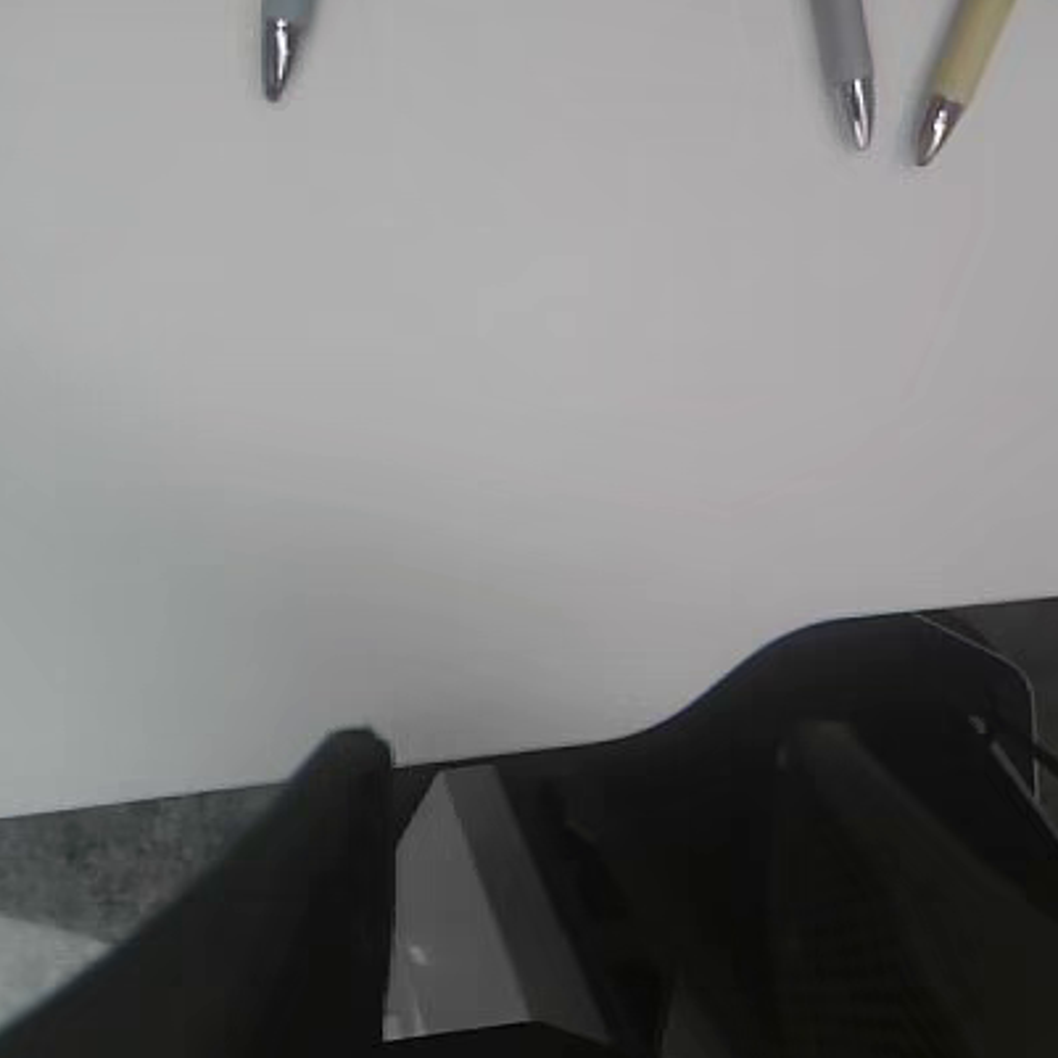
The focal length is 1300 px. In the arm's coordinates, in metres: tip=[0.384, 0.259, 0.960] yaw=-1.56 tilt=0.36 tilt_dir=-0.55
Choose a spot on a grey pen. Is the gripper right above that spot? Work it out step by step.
Grey pen: pixel (845, 14)
Spot straight below the gripper: (418, 560)
Offset right in the picture ≈ 0.101 m
Offset up in the picture ≈ 0.132 m
Picture right, in the arm's axes = (cos(yaw), sin(yaw)) = (cos(-1.56), sin(-1.56)) = (0.011, -1.000)
Picture up, in the arm's axes = (-sin(yaw), cos(yaw)) = (1.000, 0.011)
Move = offset right · picture right + offset up · picture up = 0.101 · (0.011, -1.000) + 0.132 · (1.000, 0.011) = (0.133, -0.100) m
Target = tip + move = (0.384, 0.259) + (0.133, -0.100) = (0.517, 0.159) m
Distance to move = √(0.133² + (-0.100)²) = 0.166 m
Lined up (within 0.02 m)? 0.166 ≥ 0.02, so no
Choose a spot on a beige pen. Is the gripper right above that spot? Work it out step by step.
Beige pen: pixel (988, 6)
Spot straight below the gripper: (418, 560)
Offset right in the picture ≈ 0.137 m
Offset up in the picture ≈ 0.136 m
Picture right, in the arm's axes = (cos(yaw), sin(yaw)) = (cos(-1.56), sin(-1.56)) = (0.011, -1.000)
Picture up, in the arm's axes = (-sin(yaw), cos(yaw)) = (1.000, 0.011)
Move = offset right · picture right + offset up · picture up = 0.137 · (0.011, -1.000) + 0.136 · (1.000, 0.011) = (0.138, -0.136) m
Target = tip + move = (0.384, 0.259) + (0.138, -0.136) = (0.522, 0.123) m
Distance to move = √(0.138² + (-0.136)²) = 0.194 m
Lined up (within 0.02 m)? 0.194 ≥ 0.02, so no
